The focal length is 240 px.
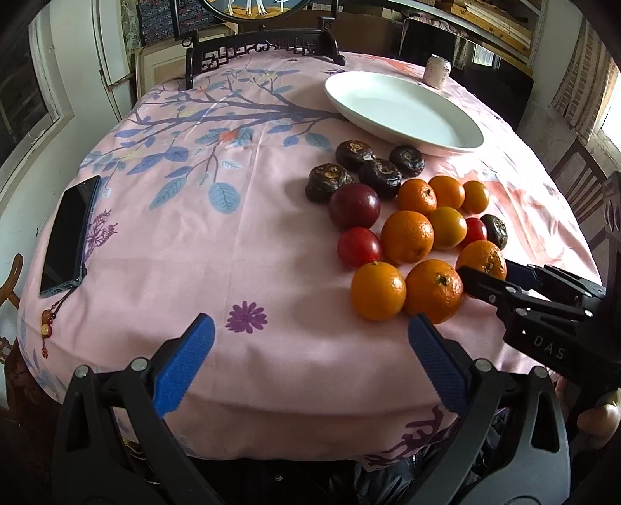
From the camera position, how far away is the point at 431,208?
0.607 ft

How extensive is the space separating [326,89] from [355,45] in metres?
1.05

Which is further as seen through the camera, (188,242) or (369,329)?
(188,242)

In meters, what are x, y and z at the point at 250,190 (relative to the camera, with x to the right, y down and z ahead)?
(-0.054, -0.051, 0.208)

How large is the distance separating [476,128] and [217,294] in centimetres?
41.7

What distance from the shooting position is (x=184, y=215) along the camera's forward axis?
189 mm

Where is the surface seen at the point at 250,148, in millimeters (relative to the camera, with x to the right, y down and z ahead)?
(-66, -108, 242)

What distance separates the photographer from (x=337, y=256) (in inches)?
6.92

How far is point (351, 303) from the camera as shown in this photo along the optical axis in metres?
0.14

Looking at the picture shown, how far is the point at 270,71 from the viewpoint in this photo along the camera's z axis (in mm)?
395

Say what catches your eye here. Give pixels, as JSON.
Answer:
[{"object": "dark phone", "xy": [68, 237]}]

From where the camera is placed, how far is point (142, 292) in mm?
147

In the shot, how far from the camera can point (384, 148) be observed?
0.26 meters

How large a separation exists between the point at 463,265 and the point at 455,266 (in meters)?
0.02

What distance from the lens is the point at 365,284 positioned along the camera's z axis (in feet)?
0.44

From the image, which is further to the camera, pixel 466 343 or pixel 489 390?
pixel 466 343

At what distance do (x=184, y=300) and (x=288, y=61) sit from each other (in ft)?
1.85

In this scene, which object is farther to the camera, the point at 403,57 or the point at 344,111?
the point at 403,57
